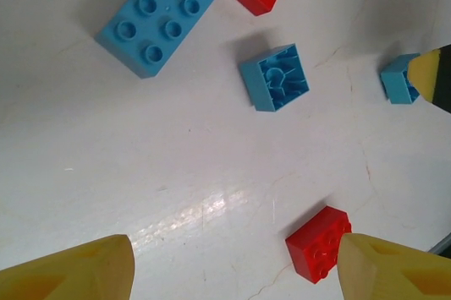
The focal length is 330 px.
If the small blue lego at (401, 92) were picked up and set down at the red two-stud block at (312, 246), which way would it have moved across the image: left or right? Left
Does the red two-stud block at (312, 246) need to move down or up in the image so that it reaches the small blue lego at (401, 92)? Up
